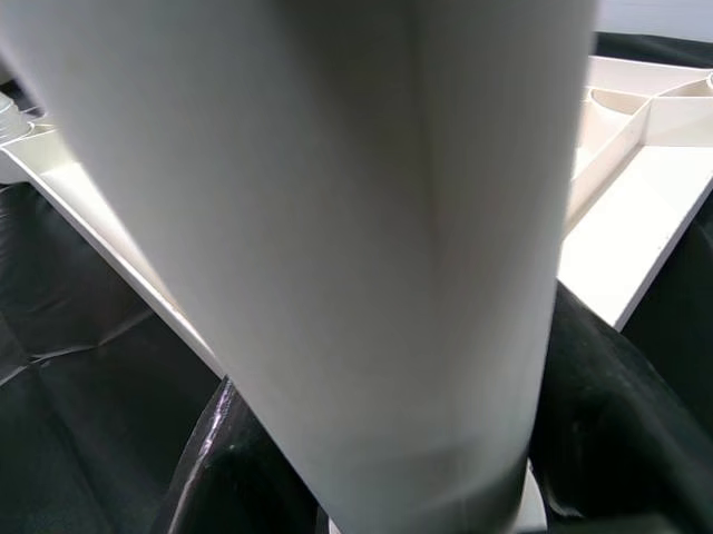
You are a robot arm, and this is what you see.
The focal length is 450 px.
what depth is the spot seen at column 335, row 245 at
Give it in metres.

~0.049 metres

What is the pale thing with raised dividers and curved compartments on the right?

A white tray-like holder with compartments

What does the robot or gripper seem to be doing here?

It seems to be handling or moving close to a smooth grey-white object above a black-covered surface, though the exact task isn't clear.

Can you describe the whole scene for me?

A smooth, blurry grey-white object fills the middle of the view, very close to the camera. Behind it are pale tray-like pieces with raised edges, and the one on the right has dividers and curved sections. Dark, shiny, wrinkled black material covers much of the lower part of the scene.

